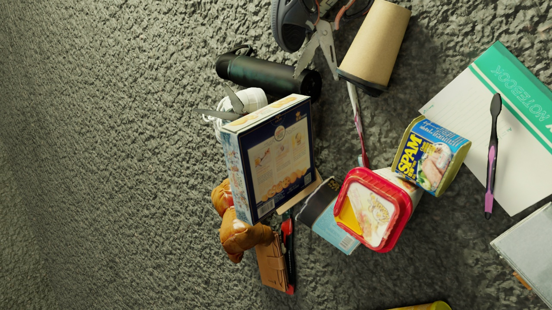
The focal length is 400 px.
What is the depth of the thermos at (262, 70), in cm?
80.9
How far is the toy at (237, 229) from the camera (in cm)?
89.5
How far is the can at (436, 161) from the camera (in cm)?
61.3
